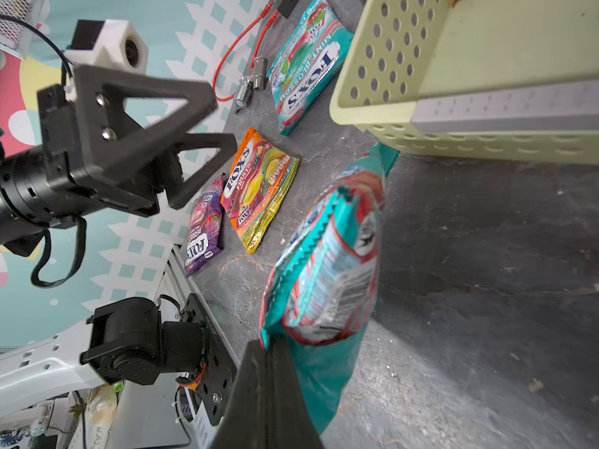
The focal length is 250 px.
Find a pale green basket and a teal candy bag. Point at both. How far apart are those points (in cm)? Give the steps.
Pale green basket: pixel (427, 49), depth ≈ 21.4 cm
Teal candy bag: pixel (319, 295), depth ≈ 8.2 cm
Difference across the image ≈ 19.7 cm
Depth difference = 21.4 − 8.2 = 13.2 cm
Distance = √(difference across the image² + depth difference²) = √(19.7² + 13.2²) = 23.7 cm
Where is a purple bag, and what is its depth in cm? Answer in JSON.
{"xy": [201, 245], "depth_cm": 45.2}
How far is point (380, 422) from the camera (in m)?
0.179
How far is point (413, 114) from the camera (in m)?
0.130
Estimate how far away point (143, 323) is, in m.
0.312
